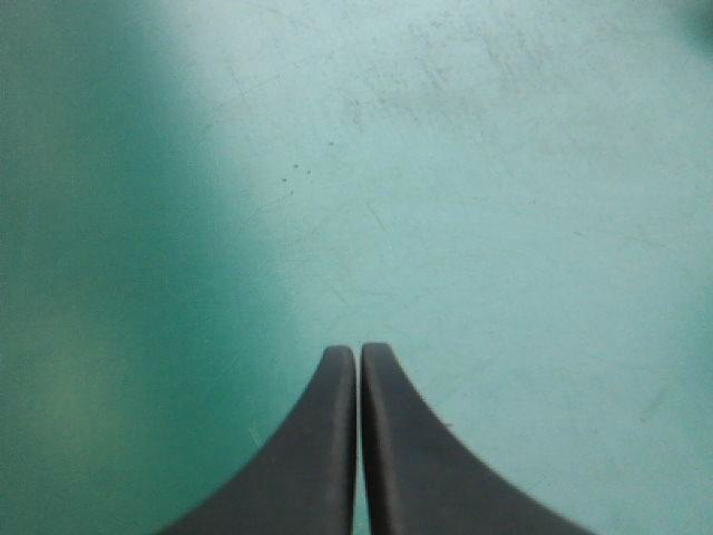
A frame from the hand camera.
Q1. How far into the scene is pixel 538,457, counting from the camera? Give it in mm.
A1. Depth: 248mm.

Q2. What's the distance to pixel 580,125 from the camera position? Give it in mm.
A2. About 361mm from the camera.

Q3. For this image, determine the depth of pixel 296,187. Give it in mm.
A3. It's about 351mm away.

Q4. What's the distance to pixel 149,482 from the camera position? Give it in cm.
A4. 25.6cm.

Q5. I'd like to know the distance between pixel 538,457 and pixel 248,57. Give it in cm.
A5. Close to 34.4cm.

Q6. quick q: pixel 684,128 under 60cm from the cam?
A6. yep

